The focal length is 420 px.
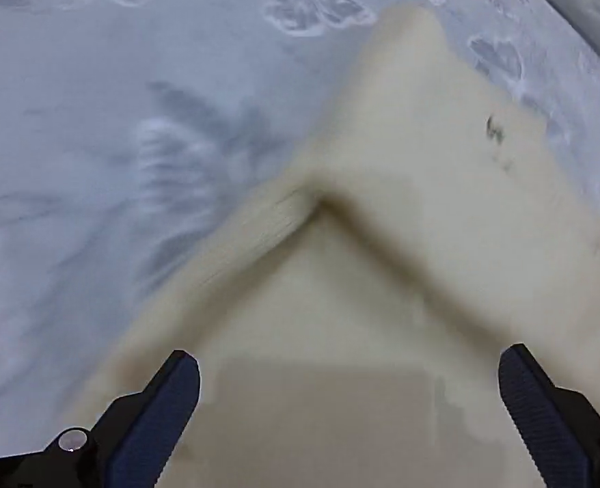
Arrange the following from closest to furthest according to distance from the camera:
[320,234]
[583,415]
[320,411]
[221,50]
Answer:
[583,415] → [320,411] → [320,234] → [221,50]

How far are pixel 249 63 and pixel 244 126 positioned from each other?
47mm

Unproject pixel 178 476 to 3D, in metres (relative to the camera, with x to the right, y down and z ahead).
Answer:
(-0.049, 0.089, 0.141)

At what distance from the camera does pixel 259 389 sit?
16.8cm

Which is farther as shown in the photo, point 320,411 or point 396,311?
point 396,311

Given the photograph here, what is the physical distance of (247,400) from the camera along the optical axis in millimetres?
164

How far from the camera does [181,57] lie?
210 mm

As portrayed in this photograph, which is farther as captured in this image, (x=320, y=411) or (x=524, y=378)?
(x=320, y=411)

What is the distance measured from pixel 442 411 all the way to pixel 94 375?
0.549 feet

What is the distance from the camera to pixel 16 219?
0.150 m

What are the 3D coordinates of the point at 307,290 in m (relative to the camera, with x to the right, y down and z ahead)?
(0.003, 0.021, 0.192)

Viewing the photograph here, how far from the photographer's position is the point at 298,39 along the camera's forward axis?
9.94 inches

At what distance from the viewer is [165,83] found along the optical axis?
7.92 inches

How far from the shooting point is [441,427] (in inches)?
7.71

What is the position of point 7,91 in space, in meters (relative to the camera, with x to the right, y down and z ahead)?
(-0.148, -0.073, 0.163)

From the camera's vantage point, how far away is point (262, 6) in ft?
0.821

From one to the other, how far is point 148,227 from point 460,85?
0.240 metres

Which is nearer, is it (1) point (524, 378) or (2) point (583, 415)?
(2) point (583, 415)

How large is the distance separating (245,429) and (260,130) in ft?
0.476

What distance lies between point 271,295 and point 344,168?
0.065 m

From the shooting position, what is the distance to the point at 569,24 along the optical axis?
586 millimetres

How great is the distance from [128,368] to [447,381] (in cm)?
15.8

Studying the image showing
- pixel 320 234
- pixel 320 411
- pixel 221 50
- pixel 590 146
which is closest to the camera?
pixel 320 411
